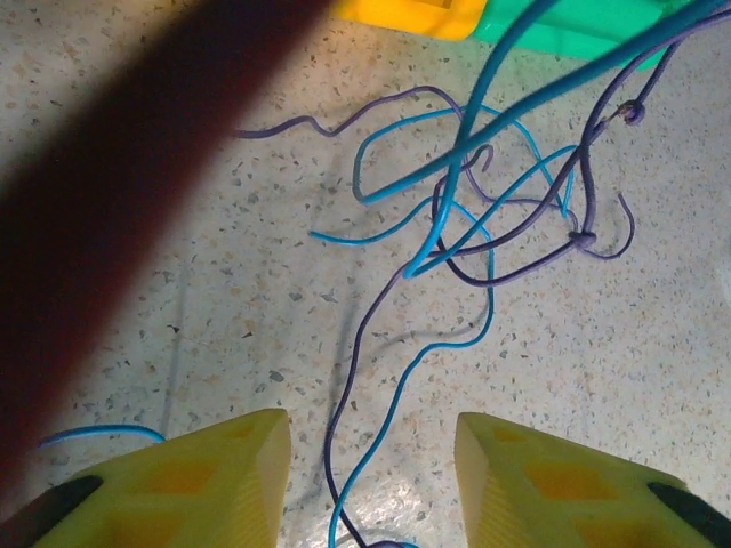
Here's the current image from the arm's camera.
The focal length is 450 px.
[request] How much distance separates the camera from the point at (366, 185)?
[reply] 16.6 centimetres
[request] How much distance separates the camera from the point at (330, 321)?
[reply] 15.2 centimetres
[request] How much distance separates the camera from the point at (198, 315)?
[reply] 13.2 centimetres
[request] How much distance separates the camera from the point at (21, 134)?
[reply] 11.8 centimetres
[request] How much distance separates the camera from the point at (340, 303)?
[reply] 15.5 centimetres
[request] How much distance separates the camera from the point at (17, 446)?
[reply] 10.9 centimetres
